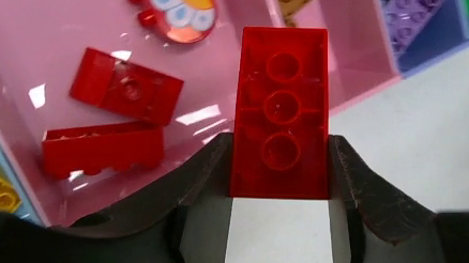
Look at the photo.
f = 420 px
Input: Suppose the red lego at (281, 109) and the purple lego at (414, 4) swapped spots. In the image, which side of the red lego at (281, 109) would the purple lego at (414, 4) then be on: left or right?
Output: left
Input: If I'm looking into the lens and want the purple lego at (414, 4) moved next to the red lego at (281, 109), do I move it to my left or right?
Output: right
